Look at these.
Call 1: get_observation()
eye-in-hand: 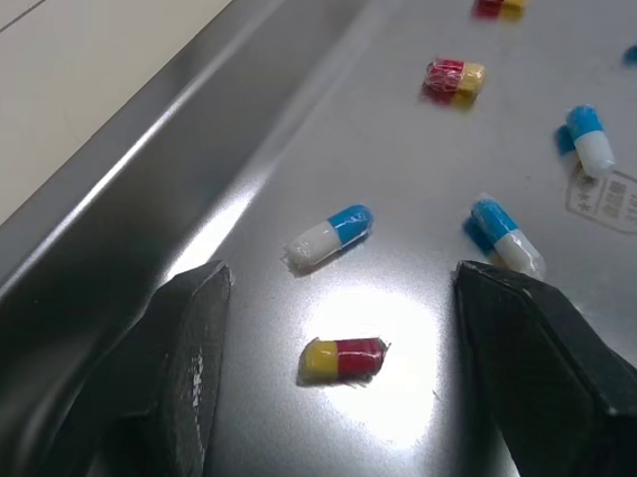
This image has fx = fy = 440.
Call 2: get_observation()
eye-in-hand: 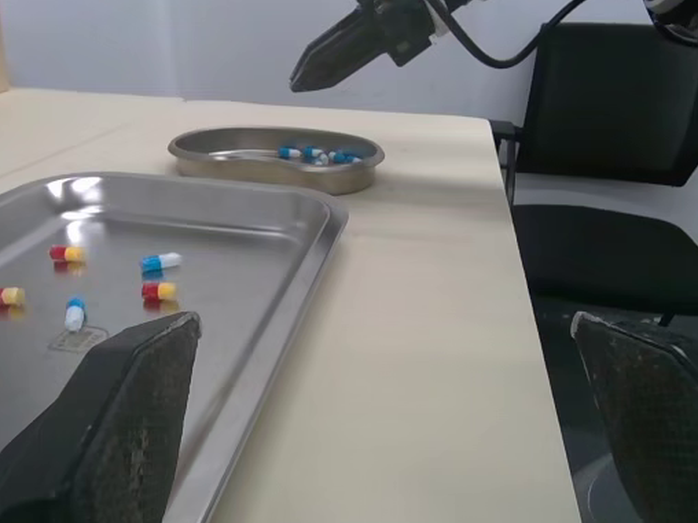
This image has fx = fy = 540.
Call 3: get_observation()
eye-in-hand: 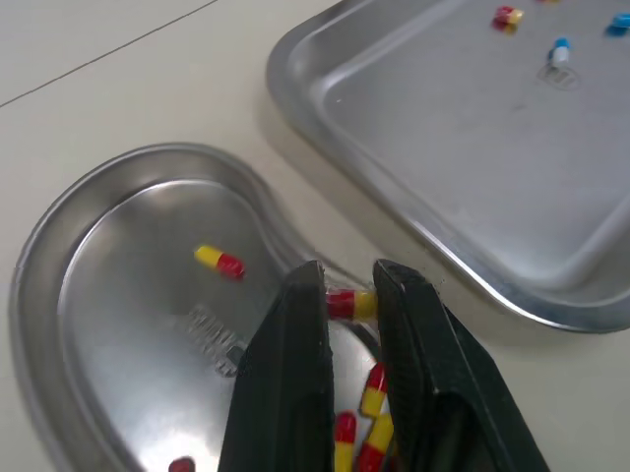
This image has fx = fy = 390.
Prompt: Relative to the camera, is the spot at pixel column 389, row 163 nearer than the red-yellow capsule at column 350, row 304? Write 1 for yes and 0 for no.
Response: 0

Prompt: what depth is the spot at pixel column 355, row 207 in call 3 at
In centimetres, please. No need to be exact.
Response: 19 cm

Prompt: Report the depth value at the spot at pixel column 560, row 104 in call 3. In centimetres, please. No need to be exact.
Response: 22 cm

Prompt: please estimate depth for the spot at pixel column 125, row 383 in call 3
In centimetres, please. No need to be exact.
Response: 15 cm

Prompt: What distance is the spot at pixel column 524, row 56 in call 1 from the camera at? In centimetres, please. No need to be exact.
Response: 15 cm

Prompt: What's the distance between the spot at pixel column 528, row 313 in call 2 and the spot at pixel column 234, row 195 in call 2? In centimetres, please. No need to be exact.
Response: 19 cm

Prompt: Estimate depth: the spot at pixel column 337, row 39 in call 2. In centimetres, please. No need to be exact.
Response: 37 cm

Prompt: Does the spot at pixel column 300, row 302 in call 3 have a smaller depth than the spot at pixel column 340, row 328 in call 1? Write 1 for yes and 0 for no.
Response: 1

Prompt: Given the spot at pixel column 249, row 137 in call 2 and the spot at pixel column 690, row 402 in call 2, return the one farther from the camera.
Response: the spot at pixel column 249, row 137 in call 2

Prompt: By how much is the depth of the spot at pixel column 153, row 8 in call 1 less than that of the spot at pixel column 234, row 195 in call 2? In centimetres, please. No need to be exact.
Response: 20 cm

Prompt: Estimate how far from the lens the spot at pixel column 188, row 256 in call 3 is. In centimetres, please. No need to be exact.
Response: 17 cm

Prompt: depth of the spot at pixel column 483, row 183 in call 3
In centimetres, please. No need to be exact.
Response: 19 cm

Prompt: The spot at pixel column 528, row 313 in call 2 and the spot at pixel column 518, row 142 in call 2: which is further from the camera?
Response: the spot at pixel column 518, row 142 in call 2

